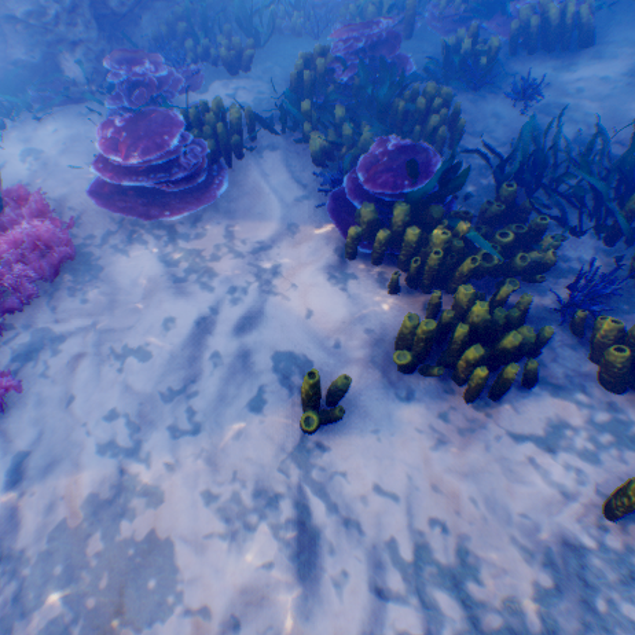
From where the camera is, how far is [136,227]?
518 centimetres

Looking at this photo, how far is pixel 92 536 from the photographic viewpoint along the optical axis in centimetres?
329

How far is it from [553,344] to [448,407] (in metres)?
1.25

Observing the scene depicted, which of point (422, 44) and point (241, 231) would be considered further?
point (422, 44)

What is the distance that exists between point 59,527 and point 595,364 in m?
4.60

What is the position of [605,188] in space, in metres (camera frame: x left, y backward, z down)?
(-2.90, -4.55, -1.32)

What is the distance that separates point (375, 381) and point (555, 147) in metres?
3.70

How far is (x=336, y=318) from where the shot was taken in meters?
4.38

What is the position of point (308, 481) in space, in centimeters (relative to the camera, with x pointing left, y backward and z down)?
(8, -350, 125)

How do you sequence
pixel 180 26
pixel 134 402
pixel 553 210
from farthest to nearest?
pixel 180 26
pixel 553 210
pixel 134 402

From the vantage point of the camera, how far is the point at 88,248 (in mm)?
4988

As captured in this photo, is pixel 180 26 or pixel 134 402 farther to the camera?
pixel 180 26

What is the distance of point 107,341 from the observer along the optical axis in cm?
424

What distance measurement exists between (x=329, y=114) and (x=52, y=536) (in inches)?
231

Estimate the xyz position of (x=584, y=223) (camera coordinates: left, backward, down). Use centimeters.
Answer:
(-300, -509, -108)

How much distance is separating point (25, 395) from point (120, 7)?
652cm

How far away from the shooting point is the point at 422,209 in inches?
184

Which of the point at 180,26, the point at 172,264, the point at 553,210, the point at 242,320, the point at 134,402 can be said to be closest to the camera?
the point at 134,402

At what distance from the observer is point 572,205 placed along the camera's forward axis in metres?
5.22

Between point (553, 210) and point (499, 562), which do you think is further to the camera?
point (553, 210)

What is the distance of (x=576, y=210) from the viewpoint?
17.0 feet

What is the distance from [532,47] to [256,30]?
478 centimetres

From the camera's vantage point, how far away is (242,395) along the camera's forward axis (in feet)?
12.8
